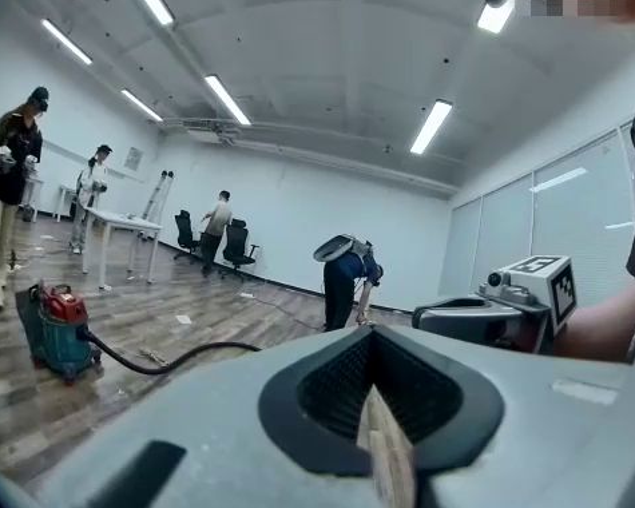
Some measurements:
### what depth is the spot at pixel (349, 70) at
7.5 feet

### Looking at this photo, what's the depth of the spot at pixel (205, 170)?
14.9 feet

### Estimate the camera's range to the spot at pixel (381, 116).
10.1 feet

